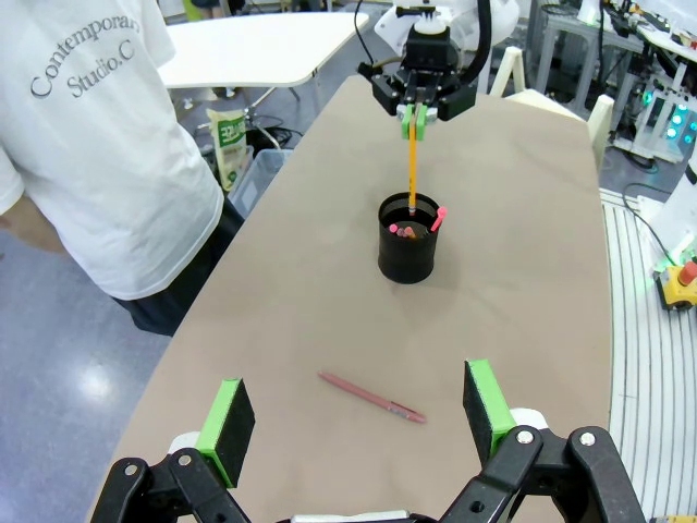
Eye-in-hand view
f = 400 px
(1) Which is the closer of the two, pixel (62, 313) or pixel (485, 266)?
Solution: pixel (485, 266)
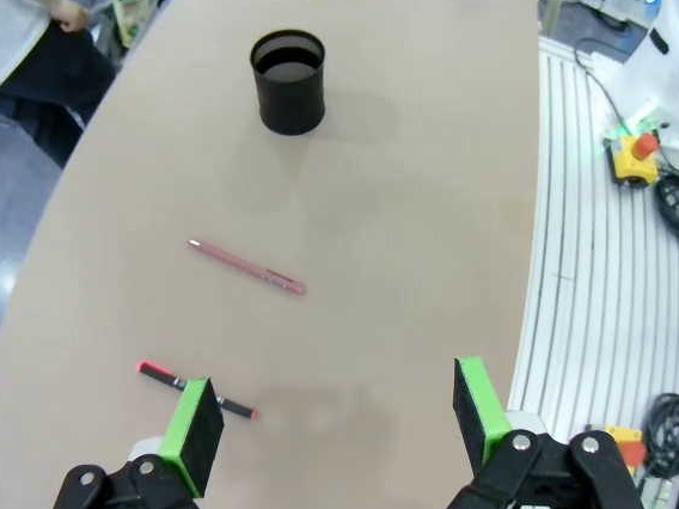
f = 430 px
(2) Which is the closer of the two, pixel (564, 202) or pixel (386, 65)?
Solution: pixel (386, 65)
